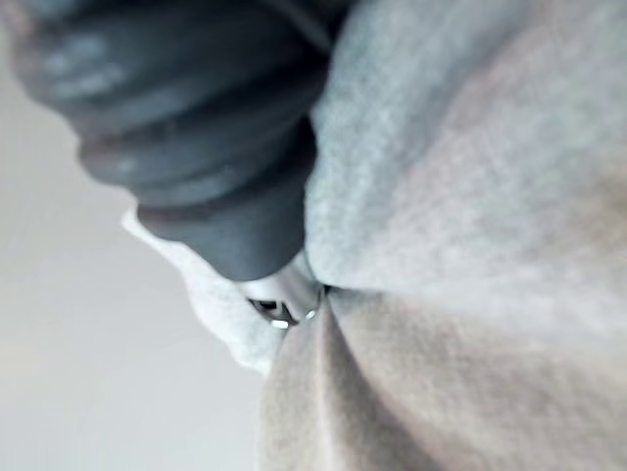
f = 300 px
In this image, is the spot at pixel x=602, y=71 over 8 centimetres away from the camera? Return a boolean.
False
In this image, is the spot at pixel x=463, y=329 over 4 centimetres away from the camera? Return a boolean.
True
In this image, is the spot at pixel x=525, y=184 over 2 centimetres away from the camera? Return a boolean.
True
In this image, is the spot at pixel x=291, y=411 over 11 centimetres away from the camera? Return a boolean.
False
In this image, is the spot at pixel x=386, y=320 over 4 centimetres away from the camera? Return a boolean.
True
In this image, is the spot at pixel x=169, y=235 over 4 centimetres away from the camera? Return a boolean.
True
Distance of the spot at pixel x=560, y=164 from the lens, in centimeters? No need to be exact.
About 5 centimetres.
